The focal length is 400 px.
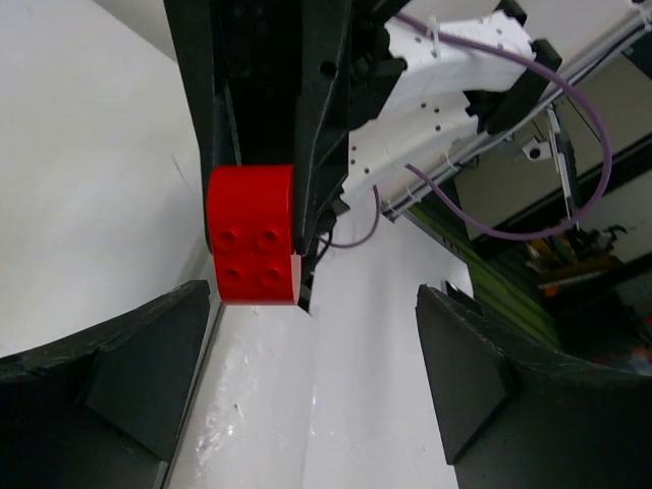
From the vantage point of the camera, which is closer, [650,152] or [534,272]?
[650,152]

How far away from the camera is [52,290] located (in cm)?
38.2

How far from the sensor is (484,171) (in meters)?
3.98

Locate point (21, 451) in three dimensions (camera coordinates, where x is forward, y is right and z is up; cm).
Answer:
(6.2, -4.8, -3.2)

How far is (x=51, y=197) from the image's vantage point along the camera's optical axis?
428 millimetres

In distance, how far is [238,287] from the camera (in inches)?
6.29

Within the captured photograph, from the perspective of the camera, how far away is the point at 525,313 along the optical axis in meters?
3.80

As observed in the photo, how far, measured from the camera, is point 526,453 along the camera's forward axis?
0.07m

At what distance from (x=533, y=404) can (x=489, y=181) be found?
4.20m

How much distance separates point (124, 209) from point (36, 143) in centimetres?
11.6

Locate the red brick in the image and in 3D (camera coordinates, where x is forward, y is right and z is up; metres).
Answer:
(252, 250), at (0.155, -0.028, -0.001)

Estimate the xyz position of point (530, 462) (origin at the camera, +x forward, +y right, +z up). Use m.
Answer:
(0.068, 0.035, -0.037)

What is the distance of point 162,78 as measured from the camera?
650mm

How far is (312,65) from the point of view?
0.562ft

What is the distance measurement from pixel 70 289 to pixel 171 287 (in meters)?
0.10

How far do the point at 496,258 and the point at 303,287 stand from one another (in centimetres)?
386.5

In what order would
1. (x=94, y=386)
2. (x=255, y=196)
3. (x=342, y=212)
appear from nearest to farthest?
(x=94, y=386)
(x=255, y=196)
(x=342, y=212)

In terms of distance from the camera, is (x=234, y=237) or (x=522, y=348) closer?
(x=522, y=348)
